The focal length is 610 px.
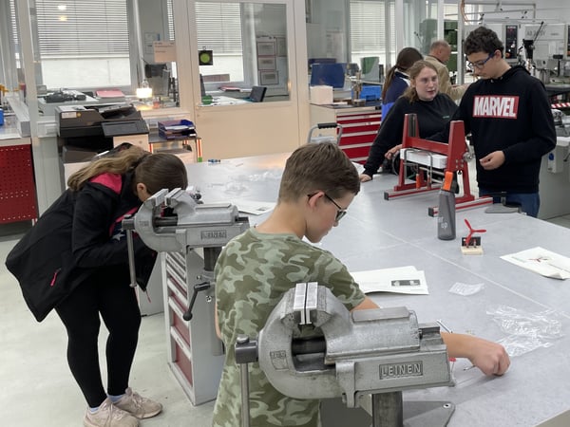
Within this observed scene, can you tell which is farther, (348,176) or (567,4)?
(567,4)

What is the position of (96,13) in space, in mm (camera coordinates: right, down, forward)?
(-2011, -2132, 6523)

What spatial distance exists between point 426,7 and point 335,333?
7.10 metres

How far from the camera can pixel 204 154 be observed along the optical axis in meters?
6.11

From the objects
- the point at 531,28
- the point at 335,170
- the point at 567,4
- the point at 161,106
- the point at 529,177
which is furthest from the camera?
the point at 567,4

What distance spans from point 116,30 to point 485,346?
6.14m

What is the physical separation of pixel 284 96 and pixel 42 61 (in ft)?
7.81

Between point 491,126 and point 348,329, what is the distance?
90.5 inches

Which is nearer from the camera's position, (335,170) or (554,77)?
(335,170)

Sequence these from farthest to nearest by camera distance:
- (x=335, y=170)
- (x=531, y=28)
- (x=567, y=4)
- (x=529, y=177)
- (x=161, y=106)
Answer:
(x=567, y=4) > (x=531, y=28) > (x=161, y=106) > (x=529, y=177) > (x=335, y=170)

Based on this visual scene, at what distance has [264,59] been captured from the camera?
632 centimetres

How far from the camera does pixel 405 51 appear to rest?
4.30m

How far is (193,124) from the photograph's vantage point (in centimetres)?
555

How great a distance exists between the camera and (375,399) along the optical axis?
102 cm

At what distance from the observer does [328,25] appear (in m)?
6.85

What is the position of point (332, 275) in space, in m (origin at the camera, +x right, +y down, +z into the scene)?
(0.10, 0.13, 1.24)

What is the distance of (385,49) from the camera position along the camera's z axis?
7.30m

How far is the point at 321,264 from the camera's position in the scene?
1232mm

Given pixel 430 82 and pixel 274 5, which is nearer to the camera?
pixel 430 82

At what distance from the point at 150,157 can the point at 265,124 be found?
168 inches

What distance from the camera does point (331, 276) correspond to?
1.24 m

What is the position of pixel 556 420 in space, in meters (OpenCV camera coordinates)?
(0.53, 0.41, 1.21)

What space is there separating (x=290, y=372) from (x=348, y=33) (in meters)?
6.61
